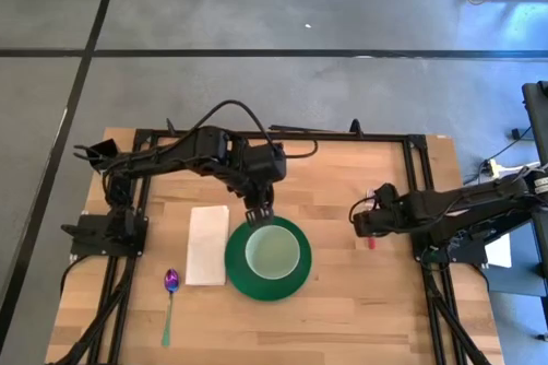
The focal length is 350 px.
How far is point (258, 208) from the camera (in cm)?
69.7
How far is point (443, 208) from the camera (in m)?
0.721
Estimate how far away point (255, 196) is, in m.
0.714
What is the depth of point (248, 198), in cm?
72.6
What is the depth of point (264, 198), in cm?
71.6
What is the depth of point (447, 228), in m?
0.888
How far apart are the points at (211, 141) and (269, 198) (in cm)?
21.0
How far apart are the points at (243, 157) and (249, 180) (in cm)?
8.1
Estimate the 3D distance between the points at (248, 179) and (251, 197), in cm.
6.1
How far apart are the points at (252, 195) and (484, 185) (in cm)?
47.1
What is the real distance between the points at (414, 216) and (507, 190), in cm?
18.0
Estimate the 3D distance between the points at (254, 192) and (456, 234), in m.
0.544
